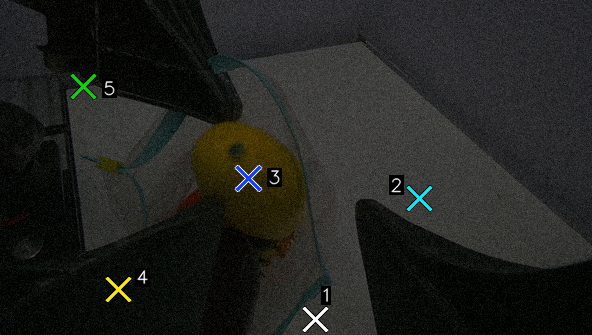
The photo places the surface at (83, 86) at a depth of 60.9cm.
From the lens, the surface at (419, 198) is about 50.8cm away.
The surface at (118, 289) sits 6.1cm from the camera.
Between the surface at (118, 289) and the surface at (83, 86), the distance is 70.0cm.
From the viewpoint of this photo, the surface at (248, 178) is 14.8cm away.
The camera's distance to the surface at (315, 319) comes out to 36.7cm.
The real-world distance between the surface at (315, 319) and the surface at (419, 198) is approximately 26.9cm.
